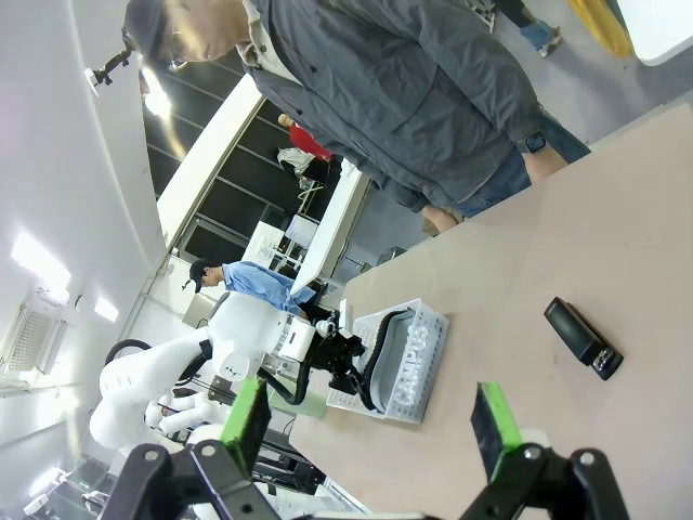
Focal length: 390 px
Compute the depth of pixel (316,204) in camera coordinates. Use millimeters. Pixel (316,204) has a depth from the camera of 6871 mm.
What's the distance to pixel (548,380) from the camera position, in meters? Pixel (548,380) lies at roughly 0.440 m from the camera.
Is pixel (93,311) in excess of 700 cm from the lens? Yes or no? No.
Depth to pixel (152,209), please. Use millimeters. From the lens, pixel (152,209) is about 5063 mm away.
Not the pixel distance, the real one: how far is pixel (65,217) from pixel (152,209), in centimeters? Pixel (152,209) lies at a distance from pixel (65,217) of about 241.2 cm.
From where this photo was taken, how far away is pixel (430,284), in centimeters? Relative to the camera, pixel (430,284) sits at a depth of 95.4 cm.
